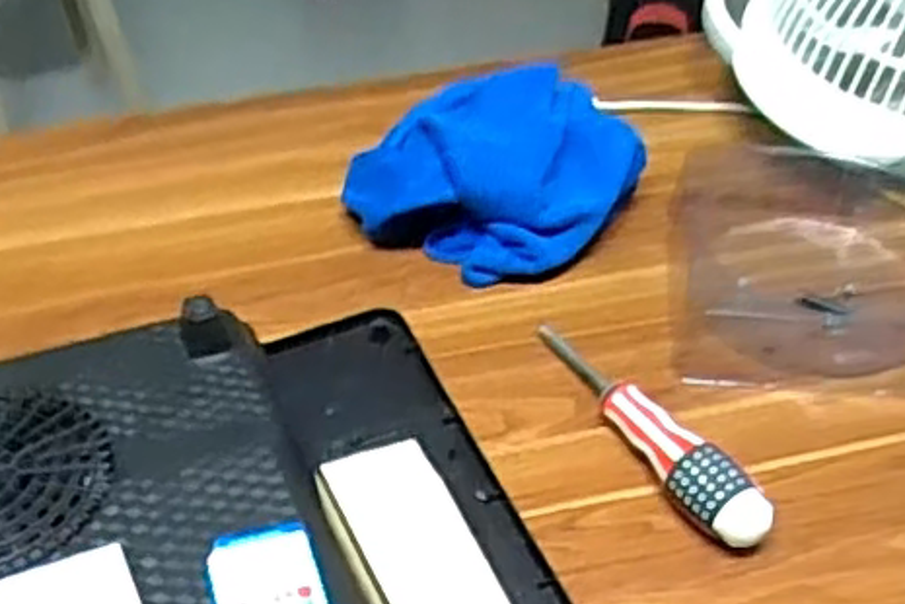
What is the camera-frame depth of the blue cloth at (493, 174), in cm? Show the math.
Edge pixels: (377, 245), (556, 65)
True span across the line of sight ≈ 15.9 cm
Span in pixels = √((556 − 377)² + (245 − 65)²) = 254 px
Focal length ≈ 1130 px
Distance from the camera = focal length × true span / span in pixels = 1130 × 15.9 / 254 = 70.7 cm
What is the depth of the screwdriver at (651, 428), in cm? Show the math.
Edge pixels: (544, 325), (762, 543)
True span across the line of sight ≈ 16.3 cm
Span in pixels = √((762 − 544)² + (543 − 325)²) = 308 px
Distance from the camera = focal length × true span / span in pixels = 1130 × 16.3 / 308 = 59.8 cm
